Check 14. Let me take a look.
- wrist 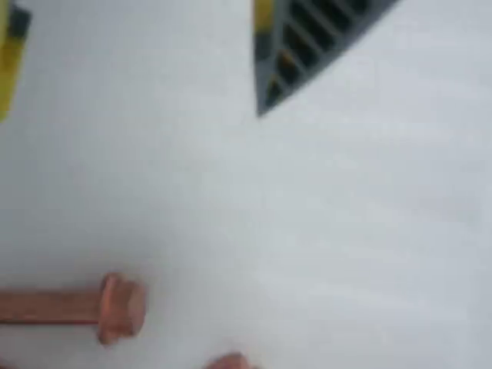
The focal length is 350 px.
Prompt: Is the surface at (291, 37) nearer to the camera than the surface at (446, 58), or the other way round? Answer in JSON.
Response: {"estimate": "surface at (291, 37)"}

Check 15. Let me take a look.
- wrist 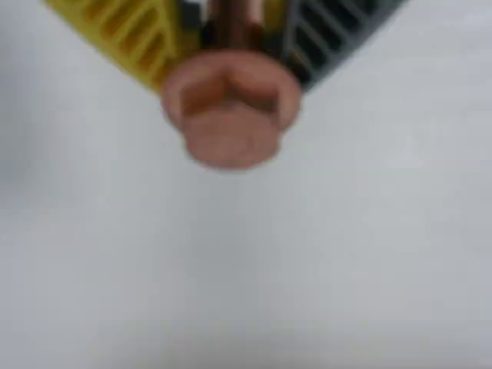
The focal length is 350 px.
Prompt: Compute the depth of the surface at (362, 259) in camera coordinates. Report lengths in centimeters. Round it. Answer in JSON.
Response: {"estimate_cm": 26}

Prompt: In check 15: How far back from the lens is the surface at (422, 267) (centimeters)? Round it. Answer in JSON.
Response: {"estimate_cm": 26}

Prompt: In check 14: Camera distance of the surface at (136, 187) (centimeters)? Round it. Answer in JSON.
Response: {"estimate_cm": 22}

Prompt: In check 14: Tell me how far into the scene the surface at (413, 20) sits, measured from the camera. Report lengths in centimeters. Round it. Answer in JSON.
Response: {"estimate_cm": 23}

